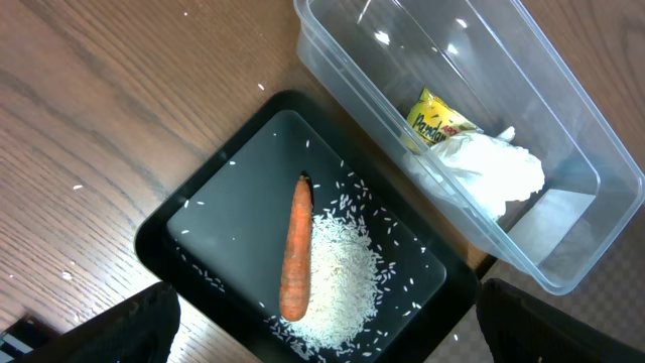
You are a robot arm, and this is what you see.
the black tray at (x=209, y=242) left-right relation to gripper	left
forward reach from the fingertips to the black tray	17.1 centimeters
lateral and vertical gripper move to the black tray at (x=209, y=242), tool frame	10.4 centimeters left and 10.7 centimeters down
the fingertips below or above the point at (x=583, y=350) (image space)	above
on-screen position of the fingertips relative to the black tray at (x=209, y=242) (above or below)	below
